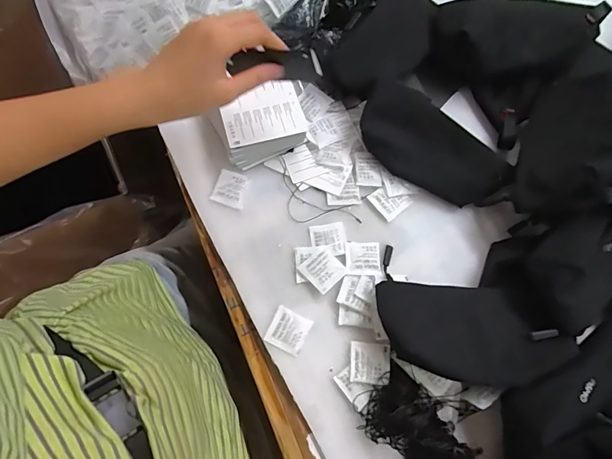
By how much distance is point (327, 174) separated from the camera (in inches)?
18.93

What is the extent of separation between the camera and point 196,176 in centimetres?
46.3

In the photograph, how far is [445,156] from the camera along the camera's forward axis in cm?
48.0

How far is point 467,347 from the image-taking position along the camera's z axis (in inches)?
15.23

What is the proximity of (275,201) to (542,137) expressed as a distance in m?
0.315

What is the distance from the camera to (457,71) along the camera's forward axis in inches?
20.69

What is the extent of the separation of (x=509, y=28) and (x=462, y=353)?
15.23 inches

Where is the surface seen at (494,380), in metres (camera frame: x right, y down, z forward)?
(0.174, 0.139, 0.369)

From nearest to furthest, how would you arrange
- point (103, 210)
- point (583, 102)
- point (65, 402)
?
point (65, 402), point (583, 102), point (103, 210)

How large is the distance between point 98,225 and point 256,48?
0.444 meters

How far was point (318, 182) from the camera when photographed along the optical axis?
18.85 inches

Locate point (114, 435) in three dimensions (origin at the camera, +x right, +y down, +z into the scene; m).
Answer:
(-0.142, 0.152, 0.296)

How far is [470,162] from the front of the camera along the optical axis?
1.572 ft

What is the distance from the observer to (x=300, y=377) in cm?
40.7

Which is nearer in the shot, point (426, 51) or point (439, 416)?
point (439, 416)

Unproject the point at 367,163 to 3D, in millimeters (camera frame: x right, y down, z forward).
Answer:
(74, -80, 483)

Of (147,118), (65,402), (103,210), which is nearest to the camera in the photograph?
(65,402)

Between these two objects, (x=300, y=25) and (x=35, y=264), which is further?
(x=35, y=264)

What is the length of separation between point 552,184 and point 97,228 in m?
0.643

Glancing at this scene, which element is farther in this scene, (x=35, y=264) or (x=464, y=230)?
(x=35, y=264)

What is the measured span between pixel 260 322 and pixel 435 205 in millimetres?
250

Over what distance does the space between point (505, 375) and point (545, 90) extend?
352 millimetres

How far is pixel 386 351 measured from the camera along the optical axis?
0.420 metres
